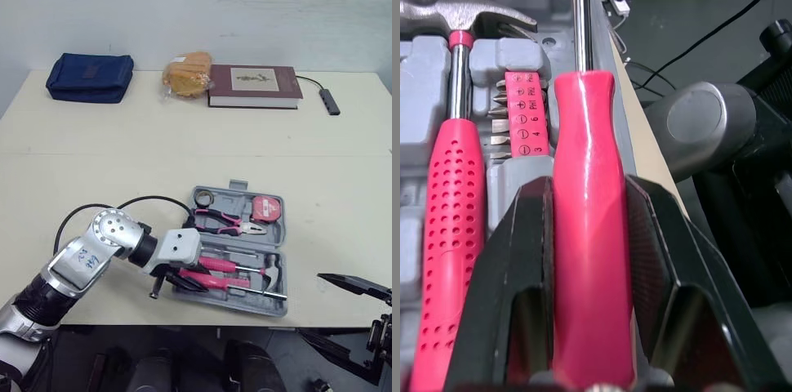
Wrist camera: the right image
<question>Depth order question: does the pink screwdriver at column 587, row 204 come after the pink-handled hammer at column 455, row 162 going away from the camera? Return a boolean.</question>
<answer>false</answer>
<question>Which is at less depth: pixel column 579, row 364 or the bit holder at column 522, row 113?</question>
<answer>pixel column 579, row 364</answer>
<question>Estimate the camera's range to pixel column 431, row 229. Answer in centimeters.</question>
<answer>9.4cm</answer>
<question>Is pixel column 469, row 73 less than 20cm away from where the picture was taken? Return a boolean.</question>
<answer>true</answer>
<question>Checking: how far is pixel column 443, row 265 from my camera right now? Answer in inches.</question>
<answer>3.5in</answer>
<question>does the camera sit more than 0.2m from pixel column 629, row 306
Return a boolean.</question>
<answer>false</answer>
